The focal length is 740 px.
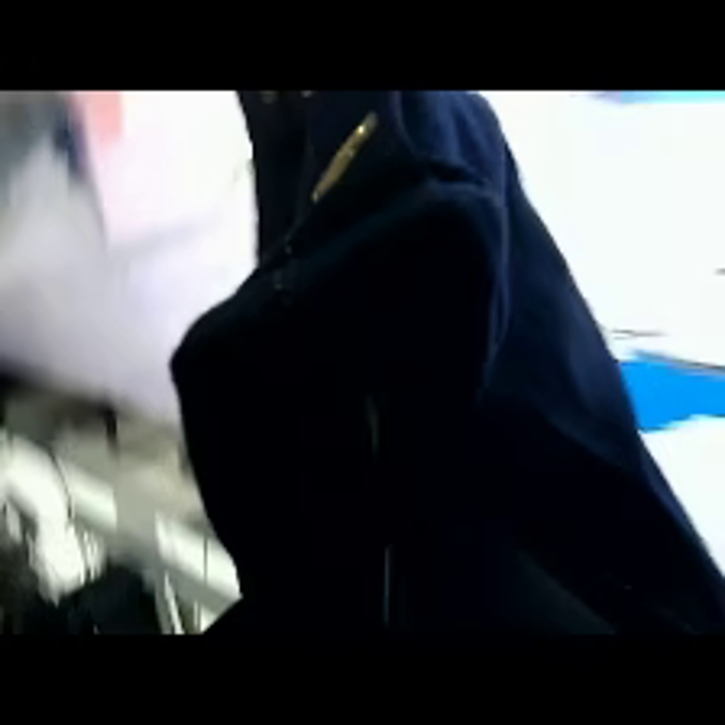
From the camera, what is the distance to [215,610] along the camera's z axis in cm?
64.6

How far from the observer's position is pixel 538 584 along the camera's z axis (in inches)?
4.42

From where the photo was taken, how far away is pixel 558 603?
106mm

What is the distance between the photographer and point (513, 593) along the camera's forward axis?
4.27 inches

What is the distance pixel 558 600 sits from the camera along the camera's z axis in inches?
4.23
